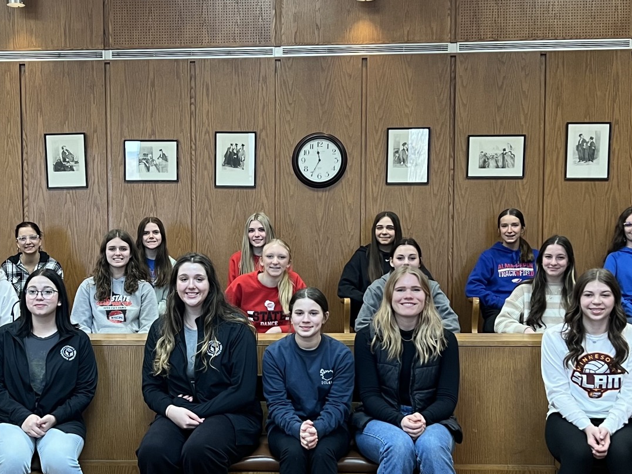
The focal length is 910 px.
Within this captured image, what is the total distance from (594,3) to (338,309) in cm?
302

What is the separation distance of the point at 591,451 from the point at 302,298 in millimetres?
1414

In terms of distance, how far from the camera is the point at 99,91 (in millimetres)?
7216

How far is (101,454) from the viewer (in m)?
4.47

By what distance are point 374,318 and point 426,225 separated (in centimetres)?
305

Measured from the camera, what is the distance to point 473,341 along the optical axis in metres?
4.50

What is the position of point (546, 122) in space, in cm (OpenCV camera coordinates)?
(175, -87, 729)

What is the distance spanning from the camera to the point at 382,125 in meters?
7.27

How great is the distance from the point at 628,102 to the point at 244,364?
4.38m

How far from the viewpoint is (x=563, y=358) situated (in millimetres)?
4258

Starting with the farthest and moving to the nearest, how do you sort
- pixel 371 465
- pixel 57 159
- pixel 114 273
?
pixel 57 159 > pixel 114 273 > pixel 371 465

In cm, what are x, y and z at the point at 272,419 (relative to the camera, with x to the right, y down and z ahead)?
(-20, 85, 415)

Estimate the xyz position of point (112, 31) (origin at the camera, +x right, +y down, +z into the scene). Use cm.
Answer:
(-163, -162, 721)

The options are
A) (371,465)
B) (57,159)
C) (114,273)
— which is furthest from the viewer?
(57,159)

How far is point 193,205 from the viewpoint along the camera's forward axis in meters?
7.28

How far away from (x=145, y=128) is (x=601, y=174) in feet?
11.7

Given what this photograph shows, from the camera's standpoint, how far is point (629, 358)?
4212 millimetres

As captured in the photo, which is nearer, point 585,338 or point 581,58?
point 585,338

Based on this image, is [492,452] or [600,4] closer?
[492,452]

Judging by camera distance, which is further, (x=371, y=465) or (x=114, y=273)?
(x=114, y=273)

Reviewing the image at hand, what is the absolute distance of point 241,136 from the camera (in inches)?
286

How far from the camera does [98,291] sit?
552 cm

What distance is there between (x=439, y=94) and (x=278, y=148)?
131 cm
